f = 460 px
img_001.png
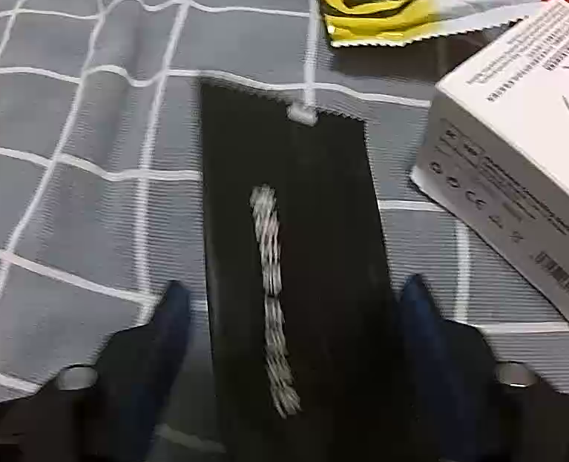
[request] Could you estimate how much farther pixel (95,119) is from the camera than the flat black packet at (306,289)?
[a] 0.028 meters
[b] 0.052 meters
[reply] [a] 0.028 meters
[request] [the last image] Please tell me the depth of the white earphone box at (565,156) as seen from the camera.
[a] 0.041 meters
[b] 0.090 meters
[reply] [b] 0.090 meters
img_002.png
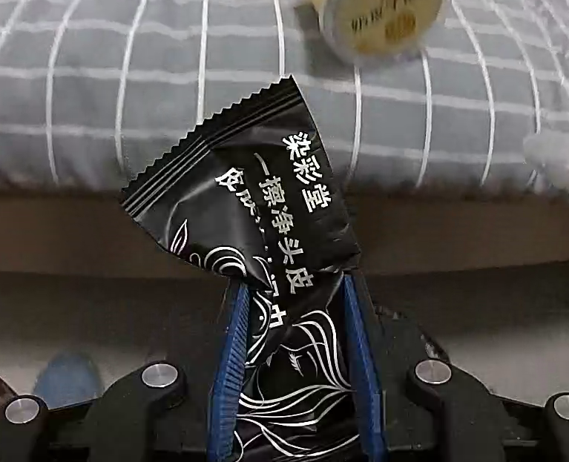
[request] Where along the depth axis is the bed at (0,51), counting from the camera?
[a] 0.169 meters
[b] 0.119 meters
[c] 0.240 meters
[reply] [c] 0.240 meters
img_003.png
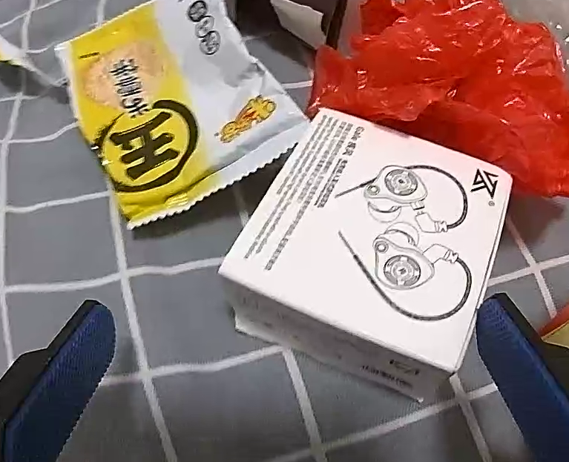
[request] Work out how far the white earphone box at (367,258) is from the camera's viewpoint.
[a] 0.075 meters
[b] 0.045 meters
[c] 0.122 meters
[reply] [c] 0.122 meters
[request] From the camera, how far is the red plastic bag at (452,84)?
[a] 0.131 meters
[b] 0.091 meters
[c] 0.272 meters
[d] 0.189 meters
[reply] [a] 0.131 meters
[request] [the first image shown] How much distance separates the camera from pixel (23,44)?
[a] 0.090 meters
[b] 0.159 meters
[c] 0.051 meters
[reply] [b] 0.159 meters
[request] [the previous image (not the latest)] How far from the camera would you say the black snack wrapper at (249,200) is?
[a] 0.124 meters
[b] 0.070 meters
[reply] [a] 0.124 meters
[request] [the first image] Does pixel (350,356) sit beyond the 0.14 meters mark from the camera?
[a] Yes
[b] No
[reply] [b] No
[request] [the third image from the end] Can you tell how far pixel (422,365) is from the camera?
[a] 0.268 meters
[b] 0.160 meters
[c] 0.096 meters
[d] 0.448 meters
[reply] [c] 0.096 meters
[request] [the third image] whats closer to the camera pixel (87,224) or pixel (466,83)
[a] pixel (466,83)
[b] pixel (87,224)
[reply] [a] pixel (466,83)
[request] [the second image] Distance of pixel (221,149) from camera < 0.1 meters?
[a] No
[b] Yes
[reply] [a] No
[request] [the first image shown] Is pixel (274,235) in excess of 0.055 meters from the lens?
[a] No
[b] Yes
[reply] [b] Yes
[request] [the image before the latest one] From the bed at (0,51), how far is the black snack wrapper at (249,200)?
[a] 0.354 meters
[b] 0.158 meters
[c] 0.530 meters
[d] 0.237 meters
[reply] [d] 0.237 meters
